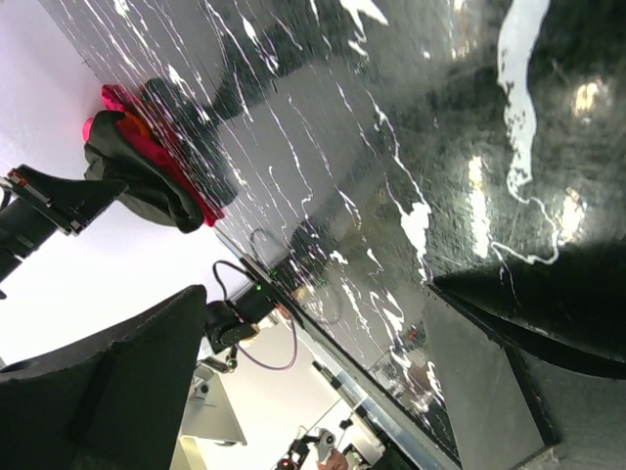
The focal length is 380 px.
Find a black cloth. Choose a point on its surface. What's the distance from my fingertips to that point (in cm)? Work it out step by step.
Where the fingertips would meet: pixel (312, 289), depth ≈ 14.9 cm
Black cloth: pixel (153, 196), depth ≈ 60.9 cm
Forward = object depth - fingertip depth = 60.9 - 14.9 = 46.0 cm
Right of the fingertips ≈ -26.0 cm
Down from the fingertips ≈ -8.8 cm
Straight-line distance = √(forward² + right² + down²) = √(46.0² + (-26.0)² + (-8.8)²) = 53.6 cm
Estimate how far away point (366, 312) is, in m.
0.27
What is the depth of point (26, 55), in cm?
61.7
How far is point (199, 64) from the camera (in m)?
0.19
